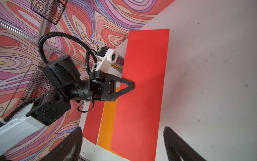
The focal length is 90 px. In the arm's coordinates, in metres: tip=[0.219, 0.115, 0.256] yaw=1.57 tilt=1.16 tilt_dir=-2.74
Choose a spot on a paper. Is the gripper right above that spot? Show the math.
Paper: at (141, 90)
Spot straight below the gripper: (184, 136)
Offset right in the image ~ -0.031 m
Offset up in the image ~ 0.087 m
Image right, in the arm's axes = (cos(yaw), sin(yaw)) = (cos(1.57), sin(1.57)) = (0.001, 1.000)
Image up, in the arm's axes = (-sin(yaw), cos(yaw)) = (-1.000, 0.001)
Move = offset right * image right + offset up * image up = -0.031 * (0.001, 1.000) + 0.087 * (-1.000, 0.001) = (-0.087, -0.031) m
New position = tip + move = (0.219, 0.115) + (-0.087, -0.031) = (0.132, 0.084) m
Distance to move = sqrt((-0.087)**2 + (-0.031)**2) = 0.092 m
Lined up (within 0.02 m)? 0.092 >= 0.02, so no
